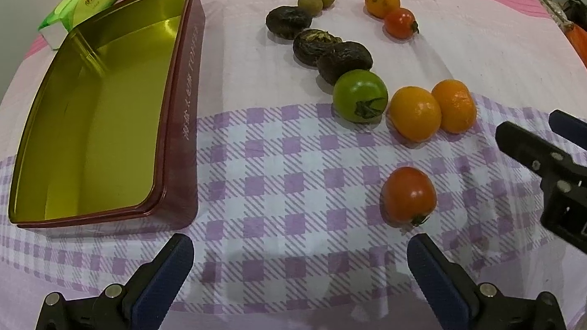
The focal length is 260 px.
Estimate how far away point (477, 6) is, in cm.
26.5
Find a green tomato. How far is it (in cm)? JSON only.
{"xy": [360, 96], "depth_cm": 15.5}
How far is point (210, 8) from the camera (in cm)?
24.2
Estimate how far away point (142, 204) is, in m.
0.105
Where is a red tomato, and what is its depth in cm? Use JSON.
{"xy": [399, 21], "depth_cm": 19.9}
